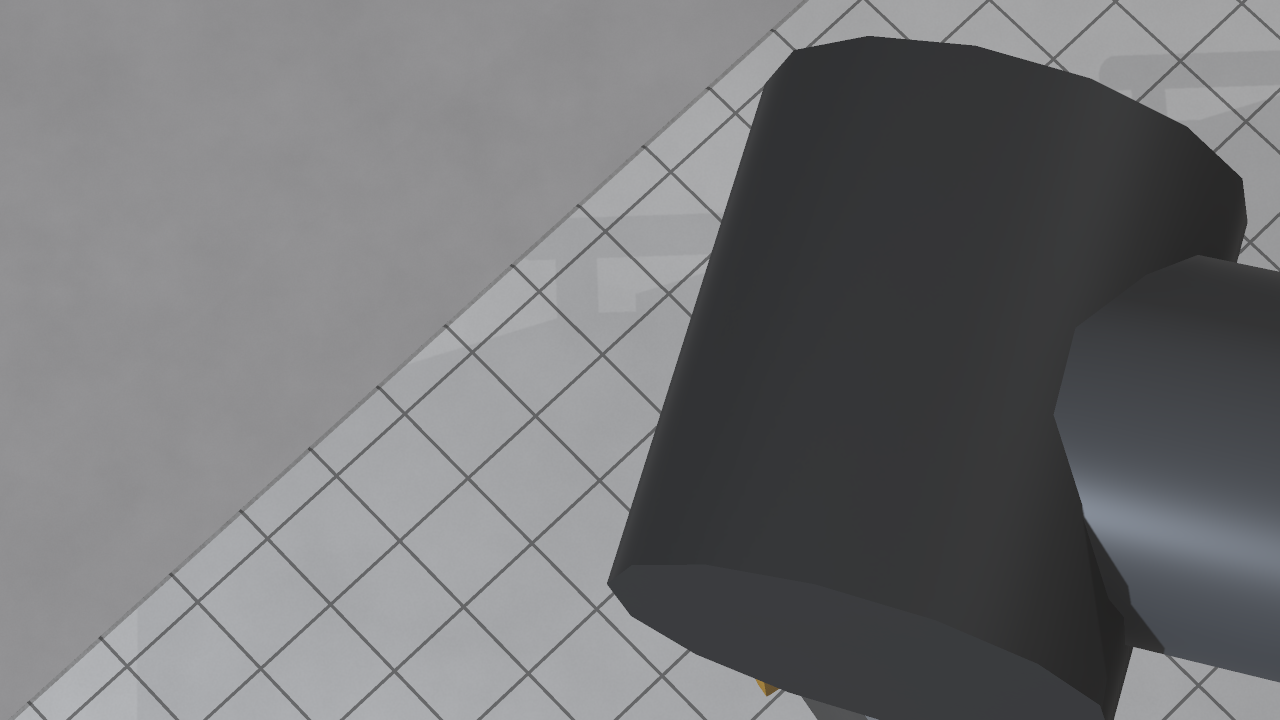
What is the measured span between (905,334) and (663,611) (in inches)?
2.78

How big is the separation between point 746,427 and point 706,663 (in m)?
0.581

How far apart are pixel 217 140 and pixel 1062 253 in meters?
1.324

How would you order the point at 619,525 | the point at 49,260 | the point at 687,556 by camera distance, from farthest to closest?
1. the point at 49,260
2. the point at 619,525
3. the point at 687,556

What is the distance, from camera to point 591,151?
6.015 feet

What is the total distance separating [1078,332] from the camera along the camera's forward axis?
1.792 feet

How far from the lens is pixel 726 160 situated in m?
1.172

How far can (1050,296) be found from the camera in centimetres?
54.5

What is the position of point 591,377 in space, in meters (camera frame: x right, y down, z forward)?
(-0.016, 0.006, 1.149)

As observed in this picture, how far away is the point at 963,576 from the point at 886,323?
0.138 feet

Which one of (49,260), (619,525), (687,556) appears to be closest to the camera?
(687,556)

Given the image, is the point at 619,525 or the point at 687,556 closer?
the point at 687,556

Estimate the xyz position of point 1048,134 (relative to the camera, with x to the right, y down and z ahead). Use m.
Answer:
(0.065, -0.036, 0.552)

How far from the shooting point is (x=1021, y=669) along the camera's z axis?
0.542 m

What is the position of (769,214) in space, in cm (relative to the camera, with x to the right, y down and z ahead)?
(2.1, -2.4, 56.6)

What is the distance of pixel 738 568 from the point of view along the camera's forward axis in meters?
0.537

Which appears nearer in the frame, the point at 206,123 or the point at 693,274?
the point at 693,274

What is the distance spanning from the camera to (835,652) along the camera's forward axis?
0.570 m

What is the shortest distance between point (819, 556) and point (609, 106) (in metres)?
1.320

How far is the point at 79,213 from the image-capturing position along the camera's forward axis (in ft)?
5.984

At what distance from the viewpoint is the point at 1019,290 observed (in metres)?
0.544
